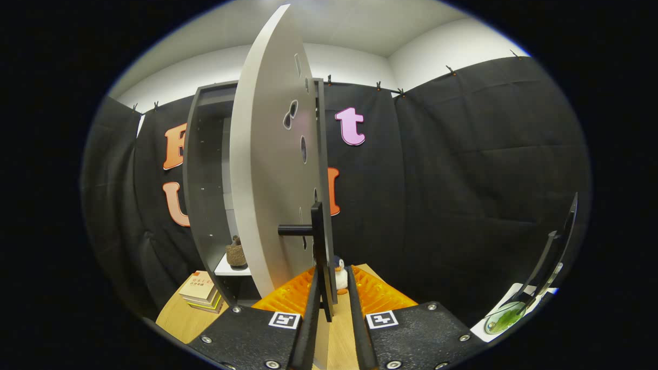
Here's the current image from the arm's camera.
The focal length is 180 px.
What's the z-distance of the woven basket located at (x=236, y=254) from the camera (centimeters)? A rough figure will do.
About 39 cm from the camera.
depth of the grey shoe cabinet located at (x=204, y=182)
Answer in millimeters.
Estimated at 443 mm.
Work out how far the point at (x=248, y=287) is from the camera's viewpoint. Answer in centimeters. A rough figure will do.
It's roughly 51 cm from the lens.
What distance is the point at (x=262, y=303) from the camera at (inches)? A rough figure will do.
About 3 in.
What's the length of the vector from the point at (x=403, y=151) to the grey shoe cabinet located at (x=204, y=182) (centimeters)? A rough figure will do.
Roughly 115 cm in a straight line.
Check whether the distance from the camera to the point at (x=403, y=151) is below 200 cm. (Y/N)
Y
